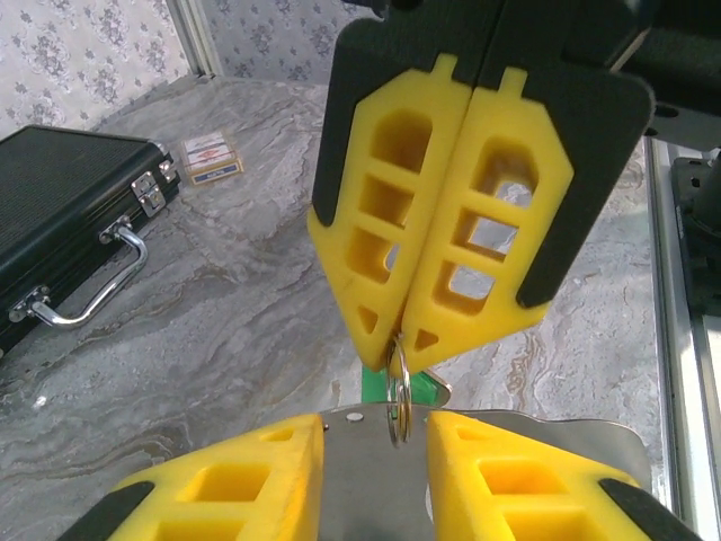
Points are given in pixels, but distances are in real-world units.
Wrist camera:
### Tell me the distance between point column 648, row 56 and point column 471, row 185.
4.6 cm

### In terms of distance from the camera, by what margin does point column 180, row 238 exceed point column 648, row 56?
34.8 cm

### If you measured straight from point column 357, row 123 to point column 621, row 286 with a ruler, what would you get?
32.5 cm

### Estimate the real-world distance between point column 273, row 435 and point column 154, row 223.
43.4 cm

### How far back from the lens is point column 273, row 435?
8.0 cm

### what depth is point column 154, row 223 at
45.6 cm

### From where the camera stands, is point column 621, row 286 or point column 357, row 123 closer?
point column 357, row 123

